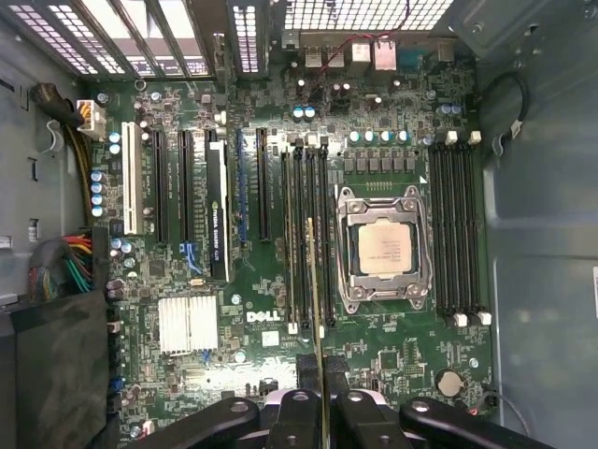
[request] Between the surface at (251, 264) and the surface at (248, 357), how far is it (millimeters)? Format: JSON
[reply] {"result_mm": 75}
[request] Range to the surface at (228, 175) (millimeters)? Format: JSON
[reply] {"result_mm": 229}
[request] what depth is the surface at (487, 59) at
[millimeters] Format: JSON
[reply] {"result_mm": 271}
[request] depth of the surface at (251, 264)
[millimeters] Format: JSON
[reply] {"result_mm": 298}
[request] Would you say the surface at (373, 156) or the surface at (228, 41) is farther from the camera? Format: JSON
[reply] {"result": "surface at (373, 156)"}
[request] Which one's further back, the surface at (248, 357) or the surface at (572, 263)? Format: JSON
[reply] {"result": "surface at (248, 357)"}
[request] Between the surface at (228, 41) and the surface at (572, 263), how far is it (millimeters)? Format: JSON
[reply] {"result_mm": 260}
